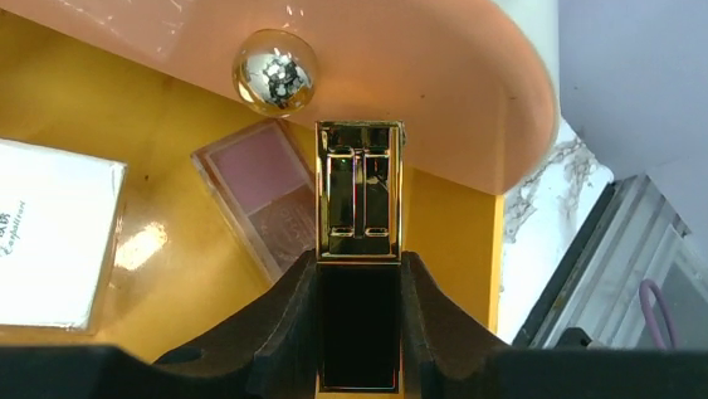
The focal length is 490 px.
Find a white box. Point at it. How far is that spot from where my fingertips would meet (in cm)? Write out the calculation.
Where the fingertips would meet: pixel (361, 263), depth ≈ 14.9 cm
White box: pixel (48, 202), depth ≈ 15.4 cm
Ahead = object depth − fingertip depth = 15.4 − 14.9 = 0.5 cm
Right of the fingertips ≈ -9.9 cm
Down from the fingertips ≈ -1.9 cm
Total distance = √(ahead² + right² + down²) = √(0.5² + (-9.9)² + (-1.9)²) = 10.1 cm
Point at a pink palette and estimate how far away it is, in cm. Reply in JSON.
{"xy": [255, 173], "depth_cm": 22.9}
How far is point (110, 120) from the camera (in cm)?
21.2
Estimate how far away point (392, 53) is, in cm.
13.0
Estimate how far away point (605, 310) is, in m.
0.472
